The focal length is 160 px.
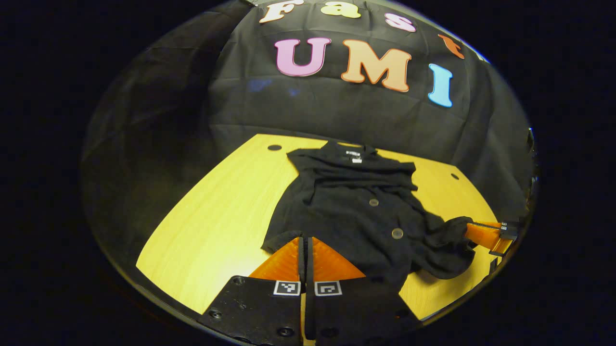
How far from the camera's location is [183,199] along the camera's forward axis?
0.851 ft

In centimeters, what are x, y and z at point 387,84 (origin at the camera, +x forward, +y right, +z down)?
(50.4, 36.4, -46.9)

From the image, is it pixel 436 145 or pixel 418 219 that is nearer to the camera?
pixel 418 219

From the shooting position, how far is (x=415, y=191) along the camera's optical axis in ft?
1.189

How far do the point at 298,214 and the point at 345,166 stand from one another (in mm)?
222

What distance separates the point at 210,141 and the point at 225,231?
0.830 m

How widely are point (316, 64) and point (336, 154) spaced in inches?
20.81

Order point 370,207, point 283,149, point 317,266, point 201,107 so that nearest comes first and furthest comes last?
point 317,266 < point 370,207 < point 283,149 < point 201,107

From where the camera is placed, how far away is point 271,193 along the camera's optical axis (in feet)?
1.034

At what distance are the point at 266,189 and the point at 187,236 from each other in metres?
0.207

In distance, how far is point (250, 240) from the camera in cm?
21.1

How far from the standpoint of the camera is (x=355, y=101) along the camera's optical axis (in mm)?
609

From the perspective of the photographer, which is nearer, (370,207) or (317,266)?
(317,266)

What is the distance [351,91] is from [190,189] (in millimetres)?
998

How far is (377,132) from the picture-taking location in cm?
66.1

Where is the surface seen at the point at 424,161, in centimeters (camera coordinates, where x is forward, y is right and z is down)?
(57.0, 55.7, -7.2)

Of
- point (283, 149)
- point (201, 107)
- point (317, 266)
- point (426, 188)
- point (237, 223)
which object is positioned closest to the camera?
point (317, 266)

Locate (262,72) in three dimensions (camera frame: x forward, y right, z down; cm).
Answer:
(61.8, -24.4, -62.7)

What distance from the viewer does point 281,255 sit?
0.332ft

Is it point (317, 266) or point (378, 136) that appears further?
point (378, 136)

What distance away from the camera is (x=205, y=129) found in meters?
0.728

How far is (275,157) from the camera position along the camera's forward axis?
0.464 meters

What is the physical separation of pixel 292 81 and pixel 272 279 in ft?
2.707
